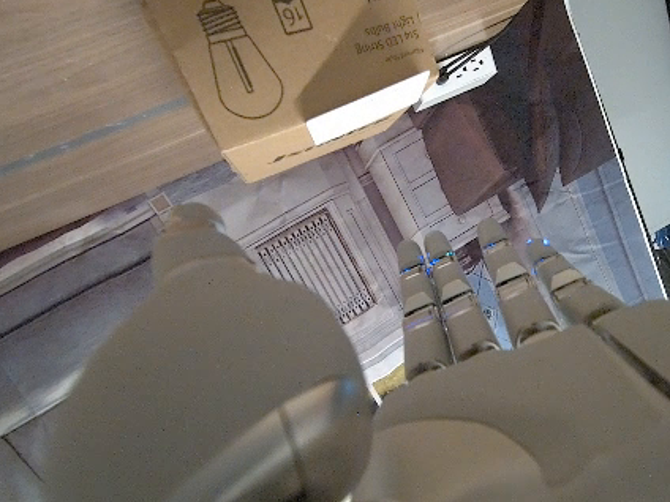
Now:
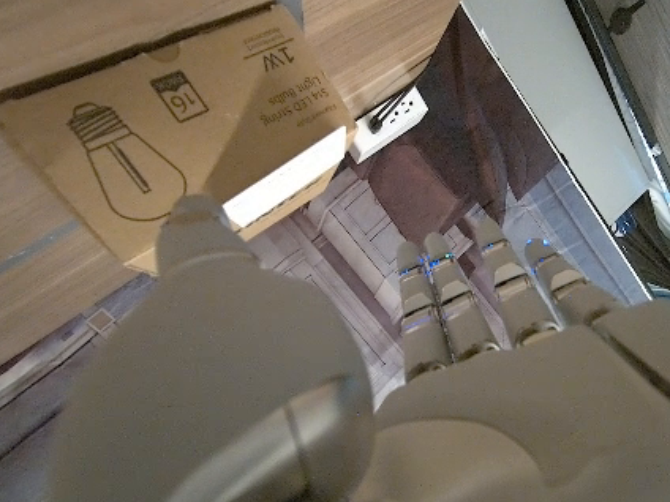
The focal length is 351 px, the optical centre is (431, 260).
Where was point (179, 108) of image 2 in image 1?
[288, 20]
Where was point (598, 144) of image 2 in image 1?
[657, 149]
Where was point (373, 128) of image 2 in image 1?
[439, 79]
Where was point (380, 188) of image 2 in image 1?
[431, 141]
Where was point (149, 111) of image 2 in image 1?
[263, 18]
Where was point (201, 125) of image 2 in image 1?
[304, 41]
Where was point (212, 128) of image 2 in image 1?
[312, 46]
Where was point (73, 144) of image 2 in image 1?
[199, 34]
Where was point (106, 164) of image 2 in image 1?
[222, 59]
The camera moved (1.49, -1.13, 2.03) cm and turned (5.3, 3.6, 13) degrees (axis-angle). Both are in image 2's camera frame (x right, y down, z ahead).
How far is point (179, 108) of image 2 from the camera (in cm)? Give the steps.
Match in image 1: (288, 20)
Lens distortion: small, but non-square pixels can throw off triangulation
Depth ~ 19.4 cm
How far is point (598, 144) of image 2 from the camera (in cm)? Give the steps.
Match in image 1: (657, 149)
Lens distortion: small, but non-square pixels can throw off triangulation
Depth ~ 163.5 cm
